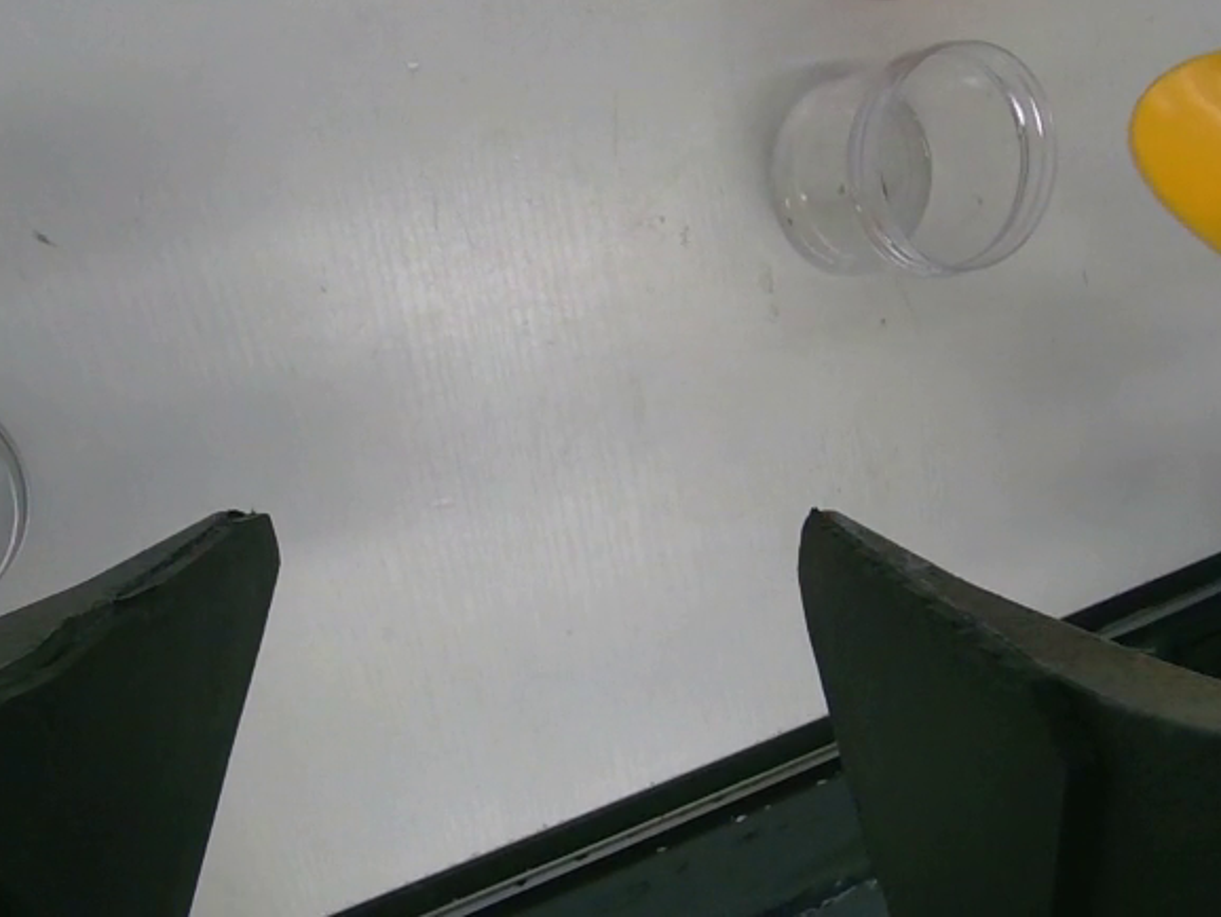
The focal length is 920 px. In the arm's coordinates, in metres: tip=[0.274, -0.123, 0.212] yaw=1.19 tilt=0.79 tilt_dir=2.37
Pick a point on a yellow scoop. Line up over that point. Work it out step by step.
Yellow scoop: at (1209, 140)
Where the gripper would land: (342, 391)
Gap right in the picture ≈ 0.216 m
Gap up in the picture ≈ 0.078 m
Picture right, in the arm's axes = (cos(yaw), sin(yaw)) = (cos(1.19), sin(1.19)) = (0.372, 0.928)
Picture up, in the arm's axes = (-sin(yaw), cos(yaw)) = (-0.928, 0.372)
Move = gap right · picture right + gap up · picture up = 0.216 · (0.372, 0.928) + 0.078 · (-0.928, 0.372) = (0.008, 0.229) m
Target = tip + move = (0.274, -0.123) + (0.008, 0.229) = (0.282, 0.106) m
Distance to move = √(0.008² + 0.229²) = 0.229 m
Lined up before the move (within 0.02 m)? 0.229 ≥ 0.02, so no
